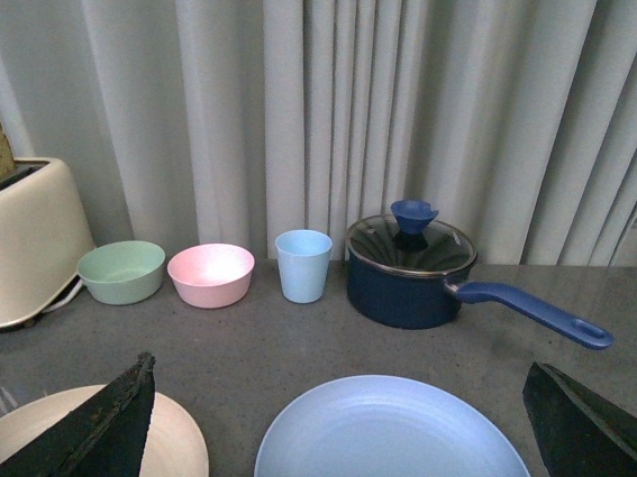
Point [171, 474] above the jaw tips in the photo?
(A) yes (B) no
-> B
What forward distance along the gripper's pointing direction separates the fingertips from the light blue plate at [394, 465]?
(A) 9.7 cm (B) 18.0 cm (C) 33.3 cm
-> B
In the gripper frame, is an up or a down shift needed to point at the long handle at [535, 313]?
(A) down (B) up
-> A
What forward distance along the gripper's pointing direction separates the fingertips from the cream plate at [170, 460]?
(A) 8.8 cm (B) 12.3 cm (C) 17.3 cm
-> C
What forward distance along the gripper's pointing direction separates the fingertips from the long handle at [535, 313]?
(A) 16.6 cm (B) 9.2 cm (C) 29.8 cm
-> C
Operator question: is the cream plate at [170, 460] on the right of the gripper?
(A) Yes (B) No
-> B
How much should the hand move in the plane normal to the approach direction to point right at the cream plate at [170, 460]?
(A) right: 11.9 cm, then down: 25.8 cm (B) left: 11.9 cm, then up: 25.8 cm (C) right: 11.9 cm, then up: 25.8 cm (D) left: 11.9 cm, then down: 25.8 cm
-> D
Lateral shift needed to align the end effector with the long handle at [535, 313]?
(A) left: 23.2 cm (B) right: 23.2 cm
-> B
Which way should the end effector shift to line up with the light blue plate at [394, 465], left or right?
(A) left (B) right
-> B
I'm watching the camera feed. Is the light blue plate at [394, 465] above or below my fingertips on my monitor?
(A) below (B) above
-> A
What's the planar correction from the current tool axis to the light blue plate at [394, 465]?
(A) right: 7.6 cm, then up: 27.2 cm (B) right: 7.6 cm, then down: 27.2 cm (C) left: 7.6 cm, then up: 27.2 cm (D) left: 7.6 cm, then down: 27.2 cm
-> B
